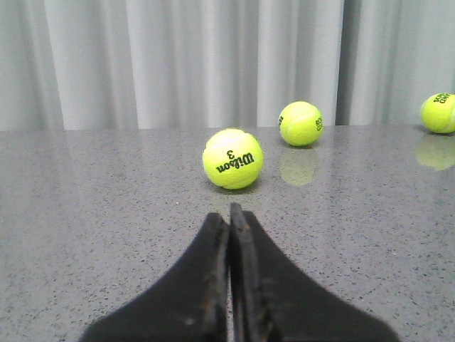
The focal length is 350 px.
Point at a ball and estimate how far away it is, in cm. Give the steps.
Location: (232, 152)
Edges: (232, 128), (232, 189)
Size in the image = 189 − 128 = 61 px
True size ≈ 6.5 cm
Depth = focal length × true size ÷ size in the image = 350 × 6.5 ÷ 61 = 37.3 cm
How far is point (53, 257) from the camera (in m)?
0.28
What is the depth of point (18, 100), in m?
0.65
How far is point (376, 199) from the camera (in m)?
0.36
